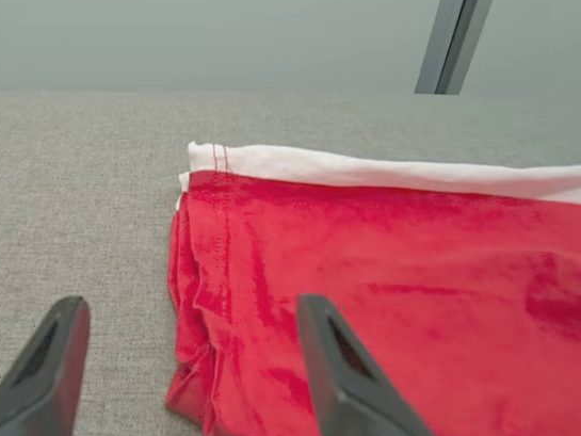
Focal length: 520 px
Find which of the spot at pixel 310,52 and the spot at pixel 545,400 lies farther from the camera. spot at pixel 310,52
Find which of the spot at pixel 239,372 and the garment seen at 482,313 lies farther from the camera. garment seen at 482,313
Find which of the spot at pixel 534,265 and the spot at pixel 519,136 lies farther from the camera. spot at pixel 519,136
